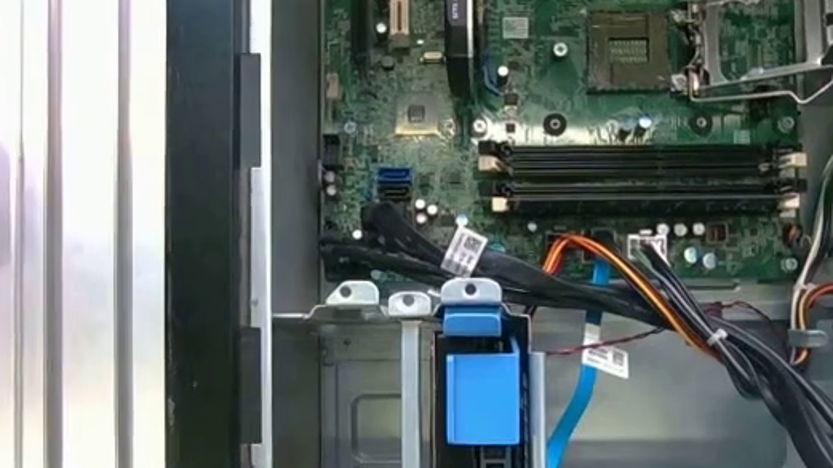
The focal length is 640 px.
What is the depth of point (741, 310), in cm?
32.8
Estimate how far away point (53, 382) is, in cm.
34.6
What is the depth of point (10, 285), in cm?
34.8
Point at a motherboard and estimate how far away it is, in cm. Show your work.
Pixel: (514, 77)
Opposite edges: (323, 103), (797, 103)
Size in the image = 797 - 323 = 474 px
Physical size ≈ 24.3 cm
Distance from the camera = focal length × physical size / size in the image = 640 × 24.3 / 474 = 32.8 cm
